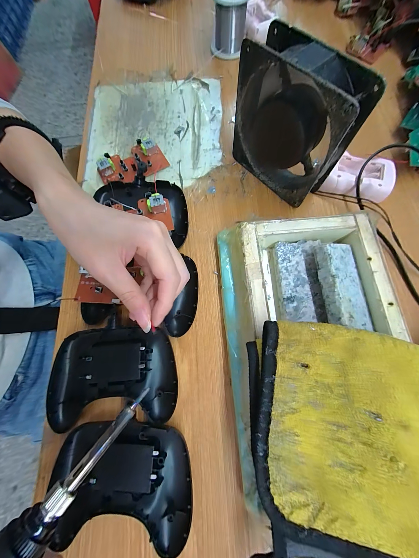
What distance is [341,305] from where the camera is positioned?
176mm

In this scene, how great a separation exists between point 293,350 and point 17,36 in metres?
2.657

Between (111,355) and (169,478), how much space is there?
0.126 metres

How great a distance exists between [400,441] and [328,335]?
2.90 inches

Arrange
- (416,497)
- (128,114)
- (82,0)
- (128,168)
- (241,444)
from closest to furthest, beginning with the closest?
(416,497), (241,444), (128,168), (128,114), (82,0)

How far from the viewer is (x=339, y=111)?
0.502ft

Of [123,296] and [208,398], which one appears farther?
[208,398]

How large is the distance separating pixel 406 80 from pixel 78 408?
0.620m

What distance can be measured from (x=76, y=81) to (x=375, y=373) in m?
2.125

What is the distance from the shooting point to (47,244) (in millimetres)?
367

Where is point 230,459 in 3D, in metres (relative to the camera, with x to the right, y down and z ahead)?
(0.020, 0.171, 0.189)

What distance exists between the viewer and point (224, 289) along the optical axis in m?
0.221

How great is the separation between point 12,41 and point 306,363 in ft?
8.631

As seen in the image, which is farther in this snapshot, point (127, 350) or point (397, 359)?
point (127, 350)

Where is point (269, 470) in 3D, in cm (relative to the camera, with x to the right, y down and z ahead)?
(4.2, 13.4, 13.9)

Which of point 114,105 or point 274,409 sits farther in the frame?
point 114,105

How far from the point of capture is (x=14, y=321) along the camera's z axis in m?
0.250

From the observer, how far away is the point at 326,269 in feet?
0.614

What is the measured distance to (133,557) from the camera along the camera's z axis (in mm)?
175

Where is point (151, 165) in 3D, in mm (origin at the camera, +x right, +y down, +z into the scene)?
(-80, -156, 275)

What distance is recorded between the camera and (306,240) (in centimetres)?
21.8

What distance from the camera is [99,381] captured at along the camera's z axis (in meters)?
0.200

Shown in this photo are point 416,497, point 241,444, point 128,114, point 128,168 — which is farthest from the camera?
point 128,114
